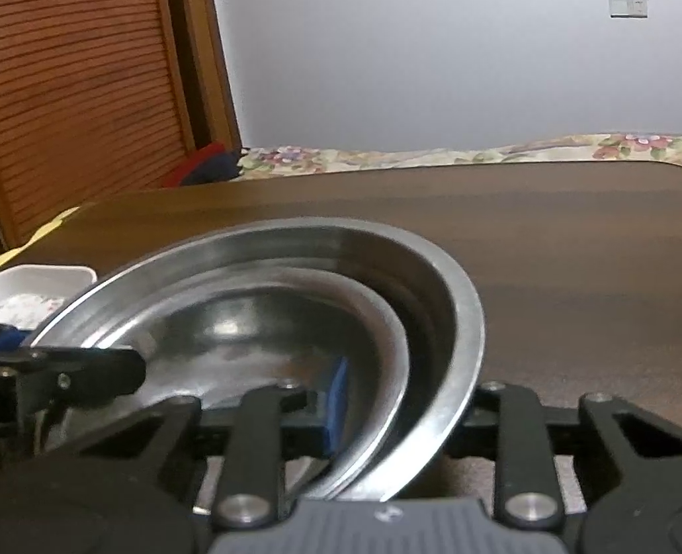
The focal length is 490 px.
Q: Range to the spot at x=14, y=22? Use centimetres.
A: 78.8 cm or so.
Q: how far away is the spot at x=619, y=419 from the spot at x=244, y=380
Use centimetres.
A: About 13.6 cm.
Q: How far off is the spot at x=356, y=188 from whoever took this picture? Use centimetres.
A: 41.7 cm or so.
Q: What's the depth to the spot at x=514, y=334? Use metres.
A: Somewhere near 0.207 m.
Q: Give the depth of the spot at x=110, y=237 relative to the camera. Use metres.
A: 0.445 m from the camera.
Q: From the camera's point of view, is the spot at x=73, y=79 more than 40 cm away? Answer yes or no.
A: yes
